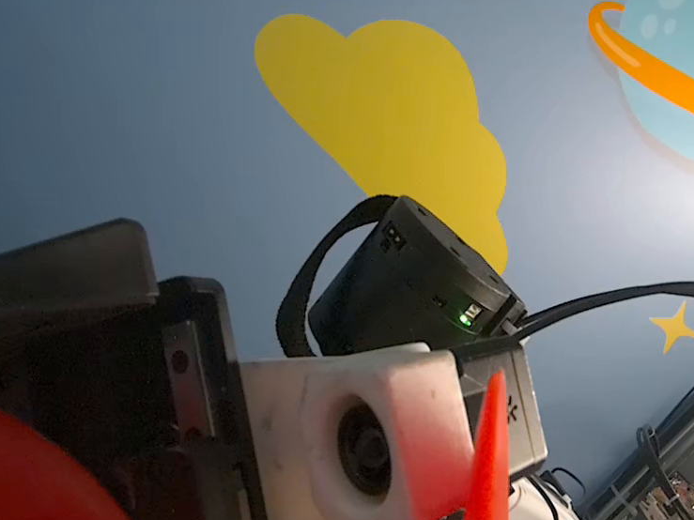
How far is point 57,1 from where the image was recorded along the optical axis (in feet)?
2.254

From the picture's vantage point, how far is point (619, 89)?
2.294 feet

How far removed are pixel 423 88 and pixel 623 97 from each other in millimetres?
237

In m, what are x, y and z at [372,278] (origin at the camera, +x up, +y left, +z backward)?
(-0.008, -0.012, -0.245)

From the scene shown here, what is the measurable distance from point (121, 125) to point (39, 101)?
7.6 cm

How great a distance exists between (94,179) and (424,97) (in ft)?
1.173

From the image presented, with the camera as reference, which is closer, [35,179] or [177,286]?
[177,286]

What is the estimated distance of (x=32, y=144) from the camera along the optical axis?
72.1cm

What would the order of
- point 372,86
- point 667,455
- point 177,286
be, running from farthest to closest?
point 667,455, point 372,86, point 177,286

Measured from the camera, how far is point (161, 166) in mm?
725

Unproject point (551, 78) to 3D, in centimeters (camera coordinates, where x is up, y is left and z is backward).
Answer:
(19.2, -23.6, -69.7)

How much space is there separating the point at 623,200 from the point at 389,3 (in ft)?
1.144

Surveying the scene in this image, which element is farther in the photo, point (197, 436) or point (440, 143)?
point (440, 143)

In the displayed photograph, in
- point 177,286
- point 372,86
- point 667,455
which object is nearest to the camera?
point 177,286

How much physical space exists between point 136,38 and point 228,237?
8.13 inches

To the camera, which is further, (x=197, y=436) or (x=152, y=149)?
(x=152, y=149)

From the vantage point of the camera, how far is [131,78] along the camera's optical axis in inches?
27.71

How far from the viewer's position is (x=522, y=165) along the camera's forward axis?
2.365 ft

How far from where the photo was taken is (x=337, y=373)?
159 mm

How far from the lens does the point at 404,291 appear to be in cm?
23.7

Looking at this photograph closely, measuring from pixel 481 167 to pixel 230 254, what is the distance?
0.981ft

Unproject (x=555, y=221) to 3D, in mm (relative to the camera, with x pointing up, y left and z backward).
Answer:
(41, -256, -737)

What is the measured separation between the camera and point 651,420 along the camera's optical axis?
2.609ft
